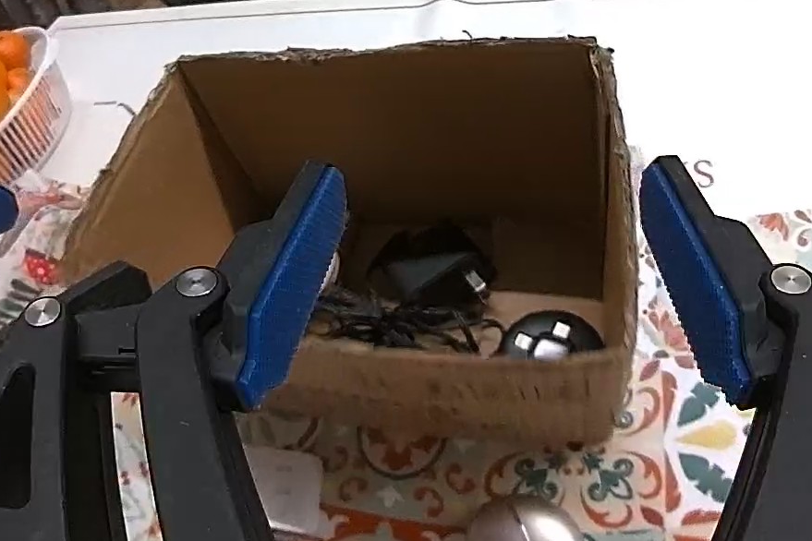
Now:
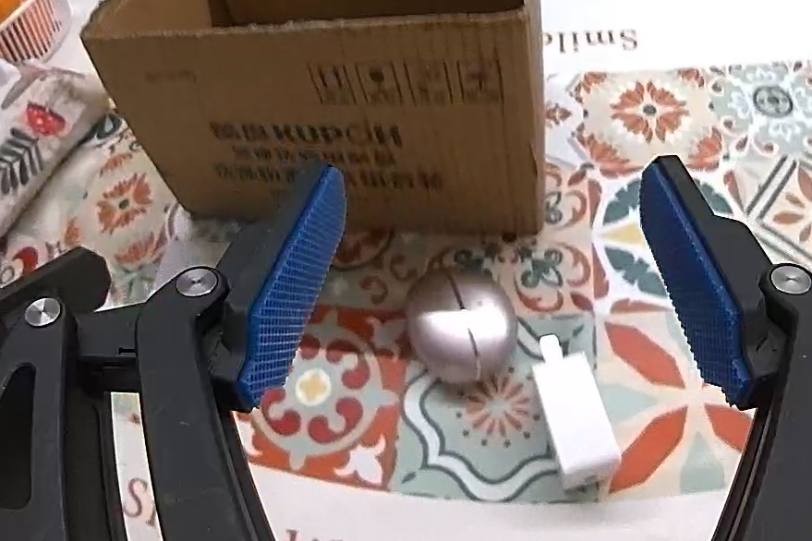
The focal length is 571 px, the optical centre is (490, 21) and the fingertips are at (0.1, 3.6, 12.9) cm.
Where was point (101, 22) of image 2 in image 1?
[89, 219]
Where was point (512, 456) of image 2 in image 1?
out of view
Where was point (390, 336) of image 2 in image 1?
out of view
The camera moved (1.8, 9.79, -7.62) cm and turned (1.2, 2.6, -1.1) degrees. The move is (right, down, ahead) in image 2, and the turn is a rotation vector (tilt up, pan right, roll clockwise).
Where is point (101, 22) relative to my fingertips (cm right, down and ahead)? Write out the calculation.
Same point in image 1: (89, 219)
Lens distortion: too large to triangulate
Depth by eye ≈ 25.1 cm
Right of the camera ≈ -20.6 cm
Down from the camera ≈ 0.1 cm
From the fingertips = (right, down, depth) - fingertips = (-20.6, 0.1, 25.1) - (0.1, 3.6, 12.9) = (-20.7, -3.5, 12.2) cm
Is that point where the fingertips would close? no
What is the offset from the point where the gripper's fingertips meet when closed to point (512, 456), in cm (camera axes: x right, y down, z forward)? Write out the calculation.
Same point in image 1: out of view, so can't triangulate
Depth by eye ≈ 19.7 cm
Right of the camera ≈ 1.0 cm
Down from the camera ≈ 19.1 cm
From the fingertips = (right, down, depth) - fingertips = (1.0, 19.1, 19.7) - (0.1, 3.6, 12.9) = (0.9, 15.5, 6.8) cm
Is that point where the fingertips would close? no
